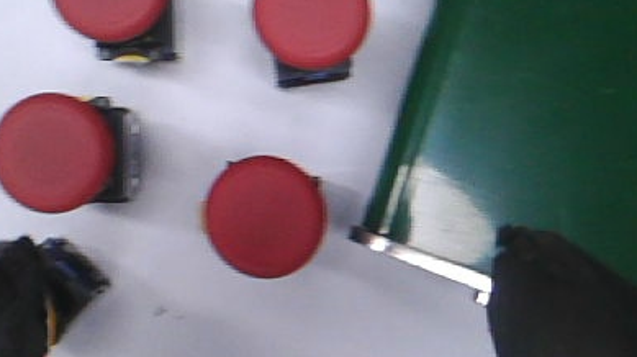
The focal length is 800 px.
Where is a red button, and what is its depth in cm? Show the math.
Location: (53, 140)
Edges: (54, 94), (54, 212)
Size in pixels = 212 - 94 = 118 px
Physical size ≈ 3.7 cm
Distance from the camera = focal length · physical size / size in pixels = 800 · 3.7 / 118 = 25.1 cm
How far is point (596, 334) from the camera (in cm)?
8.8
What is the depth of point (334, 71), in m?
0.301
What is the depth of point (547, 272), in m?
0.101
